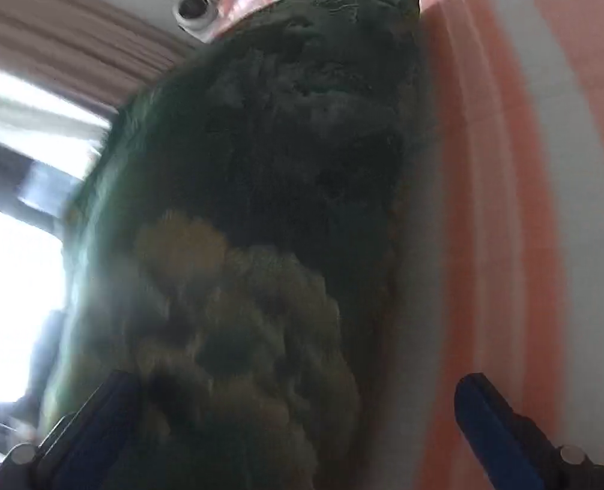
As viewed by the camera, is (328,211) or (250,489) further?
(328,211)

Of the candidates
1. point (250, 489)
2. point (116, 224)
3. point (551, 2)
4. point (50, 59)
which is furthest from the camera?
point (50, 59)

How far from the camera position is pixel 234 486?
86mm

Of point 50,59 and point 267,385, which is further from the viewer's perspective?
point 50,59

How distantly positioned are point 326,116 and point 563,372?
0.12 meters

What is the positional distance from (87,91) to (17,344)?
170.6 centimetres

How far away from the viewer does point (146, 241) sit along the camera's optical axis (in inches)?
4.14

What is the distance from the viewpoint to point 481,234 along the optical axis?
0.13 m

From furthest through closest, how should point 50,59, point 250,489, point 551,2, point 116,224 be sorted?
point 50,59, point 551,2, point 116,224, point 250,489

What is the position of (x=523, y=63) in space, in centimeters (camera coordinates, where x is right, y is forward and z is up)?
(10.7, 14.0, 8.9)

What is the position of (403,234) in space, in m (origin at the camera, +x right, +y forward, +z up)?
(0.046, 0.163, 0.005)

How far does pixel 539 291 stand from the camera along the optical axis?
0.10 meters

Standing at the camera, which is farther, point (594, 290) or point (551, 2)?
point (551, 2)

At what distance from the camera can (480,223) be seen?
13.3cm

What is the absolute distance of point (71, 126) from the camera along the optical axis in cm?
213.4

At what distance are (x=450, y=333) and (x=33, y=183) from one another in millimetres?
2925

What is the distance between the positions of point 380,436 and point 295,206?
94mm

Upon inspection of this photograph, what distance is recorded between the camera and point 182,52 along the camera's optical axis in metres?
2.05

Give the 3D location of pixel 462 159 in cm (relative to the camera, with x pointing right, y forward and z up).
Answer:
(7.2, 15.1, 3.9)

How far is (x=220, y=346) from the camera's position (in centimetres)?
9.8

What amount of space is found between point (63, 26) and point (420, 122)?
2.51m

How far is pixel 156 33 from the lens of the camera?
1971 mm

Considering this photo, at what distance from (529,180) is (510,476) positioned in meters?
0.11
